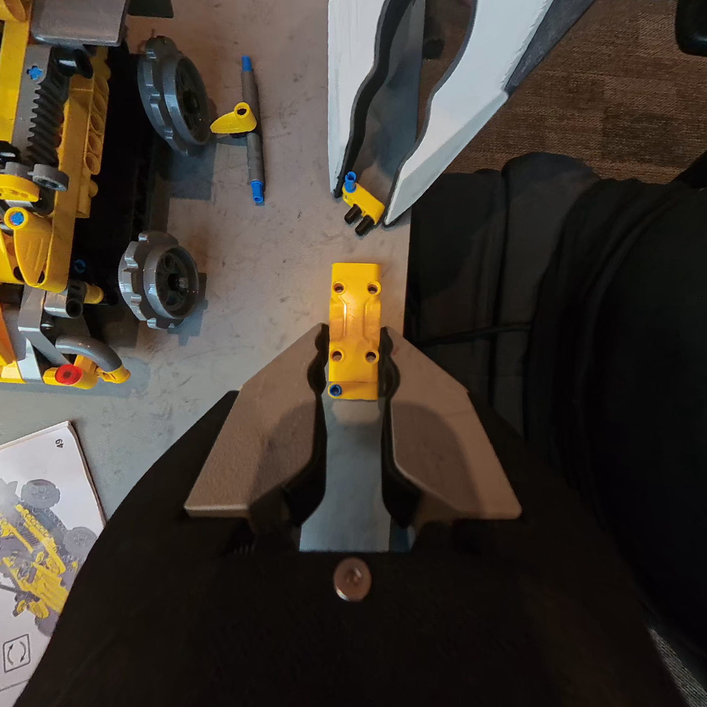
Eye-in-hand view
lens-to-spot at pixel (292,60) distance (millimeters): 166
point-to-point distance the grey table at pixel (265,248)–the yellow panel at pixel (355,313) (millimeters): 57
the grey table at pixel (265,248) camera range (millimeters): 158
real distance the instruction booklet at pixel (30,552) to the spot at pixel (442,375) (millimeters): 202
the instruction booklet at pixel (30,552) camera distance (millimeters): 144
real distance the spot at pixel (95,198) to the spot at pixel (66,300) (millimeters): 47
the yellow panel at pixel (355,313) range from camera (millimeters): 148
